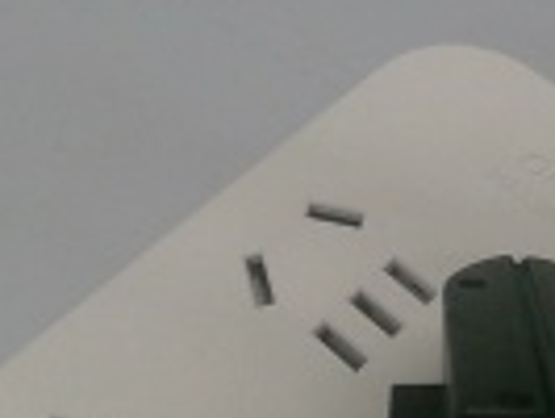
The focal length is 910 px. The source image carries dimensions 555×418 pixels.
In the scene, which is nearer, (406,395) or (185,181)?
(406,395)

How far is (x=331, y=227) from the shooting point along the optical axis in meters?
0.128

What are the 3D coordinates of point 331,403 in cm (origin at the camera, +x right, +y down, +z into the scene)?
(0.7, 2.4, 11.3)

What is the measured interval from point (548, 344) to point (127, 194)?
10.5cm

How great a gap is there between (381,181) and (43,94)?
0.083 m

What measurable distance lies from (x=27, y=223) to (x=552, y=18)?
112 mm

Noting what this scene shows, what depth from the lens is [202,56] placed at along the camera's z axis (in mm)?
189

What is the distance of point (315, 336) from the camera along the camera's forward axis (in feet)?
0.389

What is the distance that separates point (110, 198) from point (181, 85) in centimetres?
2.8

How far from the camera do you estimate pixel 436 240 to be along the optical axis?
125 mm

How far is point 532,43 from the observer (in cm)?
18.4

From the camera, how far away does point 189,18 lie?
0.195 metres

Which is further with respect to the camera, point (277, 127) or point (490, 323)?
point (277, 127)

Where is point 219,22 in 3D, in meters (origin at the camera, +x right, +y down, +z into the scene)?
(-0.011, -0.038, 0.193)

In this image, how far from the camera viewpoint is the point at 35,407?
0.117m

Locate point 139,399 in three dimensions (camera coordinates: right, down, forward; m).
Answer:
(-0.017, 0.024, 0.116)

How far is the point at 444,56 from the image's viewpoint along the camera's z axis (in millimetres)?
143

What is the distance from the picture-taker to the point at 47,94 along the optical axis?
0.186 meters

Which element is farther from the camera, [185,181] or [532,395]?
[185,181]

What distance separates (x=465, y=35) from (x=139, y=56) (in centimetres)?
6.6
